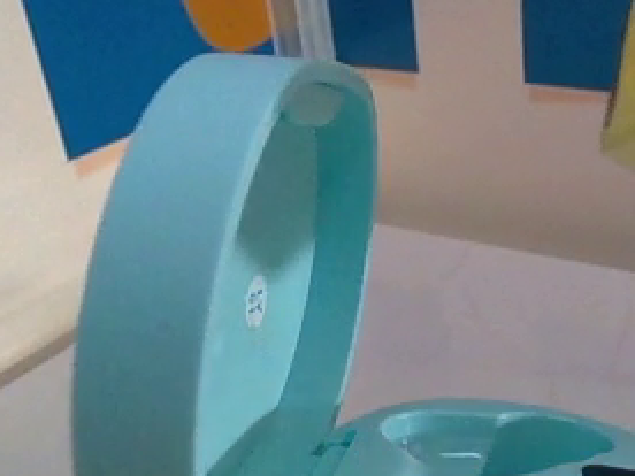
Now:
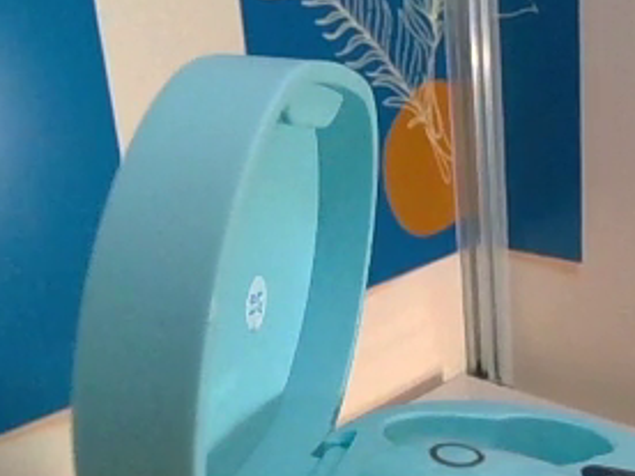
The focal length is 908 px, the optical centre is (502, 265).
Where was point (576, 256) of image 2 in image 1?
[412, 66]
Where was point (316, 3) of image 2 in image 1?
out of view
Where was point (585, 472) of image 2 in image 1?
on the gripper
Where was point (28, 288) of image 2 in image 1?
out of view
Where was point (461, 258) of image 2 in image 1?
hidden
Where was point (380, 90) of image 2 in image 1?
out of view
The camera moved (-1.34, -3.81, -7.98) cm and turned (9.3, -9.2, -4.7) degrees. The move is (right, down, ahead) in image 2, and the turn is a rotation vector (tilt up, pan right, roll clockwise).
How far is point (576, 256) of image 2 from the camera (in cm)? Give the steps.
In image 1: (412, 66)
Lens distortion: small
Without the rotation = (412, 66) rotated by (-9.3, 9.2, 4.7) degrees = (569, 216)
Shift in y = 216 - 256 = -40 px
Pixels from centre = 216 - 265 = -49 px
Depth = (focal length × move down - pixels from centre × move ahead) / shift = (908 × (-3.81) - (-49) × (-7.98)) / (-40) = (-3459.48 - 391.02) / (-40) = -3850.5 / (-40) = 96.3 cm
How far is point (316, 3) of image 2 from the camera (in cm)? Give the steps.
In image 1: out of view, so can't triangulate
Depth by eye ≈ 79.7 cm
